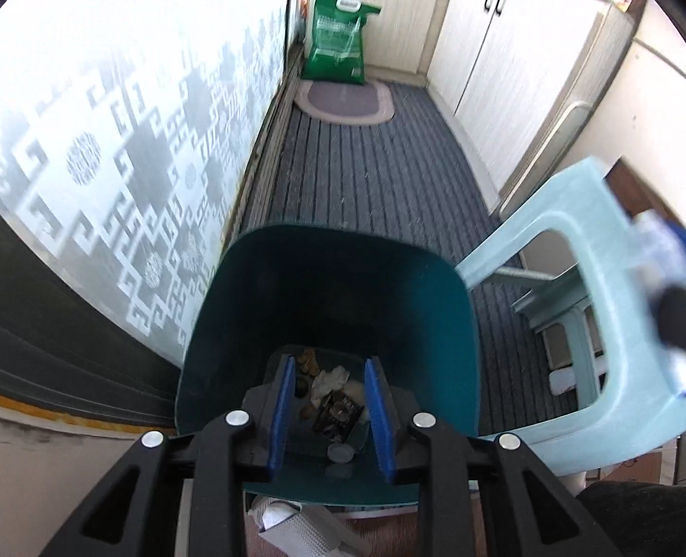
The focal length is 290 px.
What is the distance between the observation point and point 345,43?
895mm

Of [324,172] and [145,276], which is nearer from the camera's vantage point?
[145,276]

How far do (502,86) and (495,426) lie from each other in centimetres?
84.7

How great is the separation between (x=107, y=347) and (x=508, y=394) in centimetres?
63.3

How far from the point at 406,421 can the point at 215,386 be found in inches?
7.83

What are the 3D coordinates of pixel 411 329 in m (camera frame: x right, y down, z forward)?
(0.081, 0.060, 0.335)

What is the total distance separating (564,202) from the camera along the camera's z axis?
19.9cm

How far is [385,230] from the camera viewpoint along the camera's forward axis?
64.4 cm

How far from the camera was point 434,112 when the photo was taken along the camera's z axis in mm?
1008

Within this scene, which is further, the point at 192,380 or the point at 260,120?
the point at 260,120

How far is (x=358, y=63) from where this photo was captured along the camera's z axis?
0.966m

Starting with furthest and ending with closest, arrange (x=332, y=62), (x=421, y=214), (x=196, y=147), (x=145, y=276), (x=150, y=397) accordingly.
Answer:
(x=332, y=62) → (x=421, y=214) → (x=196, y=147) → (x=145, y=276) → (x=150, y=397)

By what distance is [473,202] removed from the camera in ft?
2.466

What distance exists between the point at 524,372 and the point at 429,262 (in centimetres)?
45.5

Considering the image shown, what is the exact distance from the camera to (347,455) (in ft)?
1.255

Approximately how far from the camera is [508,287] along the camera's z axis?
61.8 cm

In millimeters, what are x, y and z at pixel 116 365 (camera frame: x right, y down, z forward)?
(-135, 51, 128)

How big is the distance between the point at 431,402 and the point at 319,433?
8.60 inches

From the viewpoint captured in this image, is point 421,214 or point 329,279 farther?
point 421,214

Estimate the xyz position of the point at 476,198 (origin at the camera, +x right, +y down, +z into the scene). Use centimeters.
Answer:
(39.2, -23.5, 76.3)

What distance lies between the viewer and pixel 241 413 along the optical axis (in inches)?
2.93

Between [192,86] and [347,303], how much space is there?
0.301m

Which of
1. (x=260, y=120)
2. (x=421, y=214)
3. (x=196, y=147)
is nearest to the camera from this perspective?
(x=196, y=147)
